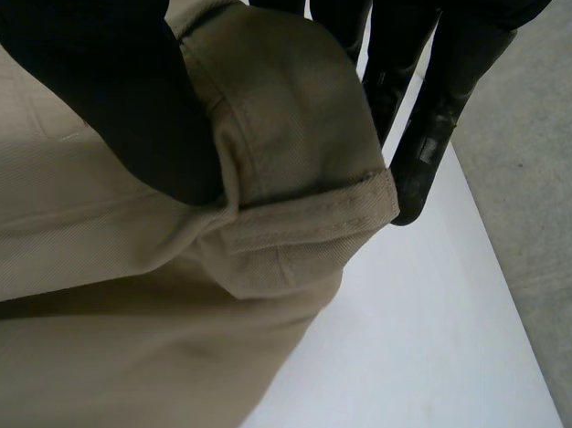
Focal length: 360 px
Between point 493,231 and point 466,347, which is further from where the shot was taken? -> point 493,231
Can you tell if point 528,172 is more than 400 mm away from the camera? -> Yes
What distance separates point 558,11 from the camera? I need it in millimeters. A rough figure will do. Number only. -> 713
Checking: how far is point 359,405 from my camera right now? I need it in millimeters. A rough figure will do. Number only. -> 278
What's the distance to point 377,255 from the camera position? I need it in millimeters. A rough figure will do. Number only. -> 399
Quick check: how far is point 493,231 from point 528,172? I need it in millimeters. A rough figure will do. Number only. -> 125
does point 439,345 sit further than 300 mm away from the lens -> Yes
How far apart are point 439,345 and point 466,347 in real space, point to point? I need it in millimeters. A rough figure will do. Number only. -> 67
